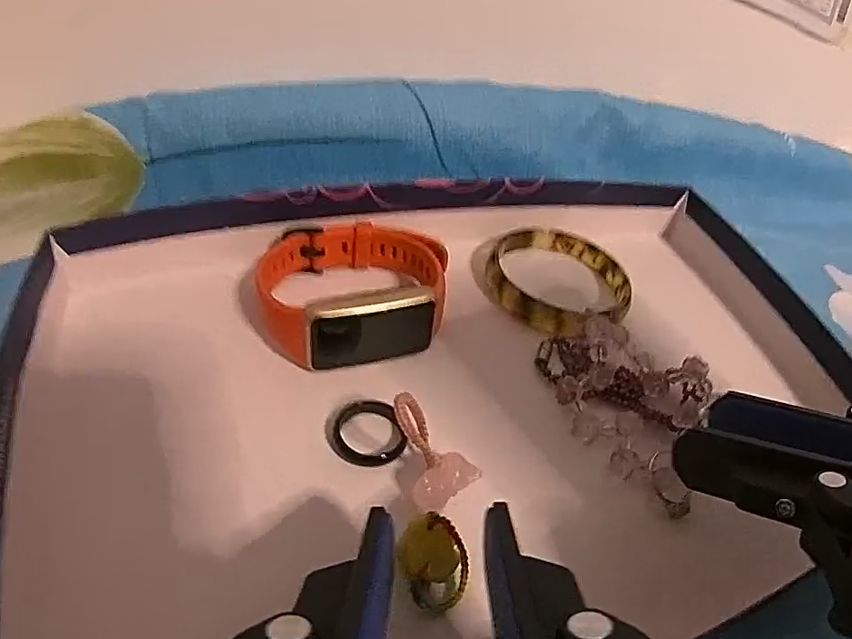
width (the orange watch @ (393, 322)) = 6.0cm
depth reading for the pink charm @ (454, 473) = 15.2cm
